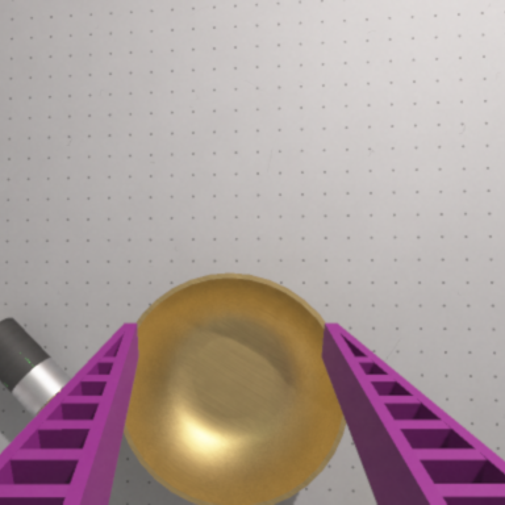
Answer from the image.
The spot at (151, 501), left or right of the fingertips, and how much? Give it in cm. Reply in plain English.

4.5 centimeters to the left, more or less.

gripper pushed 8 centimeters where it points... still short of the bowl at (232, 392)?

Yep.

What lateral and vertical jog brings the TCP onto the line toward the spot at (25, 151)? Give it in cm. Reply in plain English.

Slide 13.8 centimeters to the left and 3.9 centimeters up.

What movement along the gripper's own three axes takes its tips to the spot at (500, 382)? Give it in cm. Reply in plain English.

The move is 18.0 centimeters to the right, 9.3 centimeters down and 11.0 centimeters forward.

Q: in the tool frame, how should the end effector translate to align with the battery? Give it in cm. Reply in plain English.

You'd go 12.7 centimeters to the left and 8.3 centimeters down.

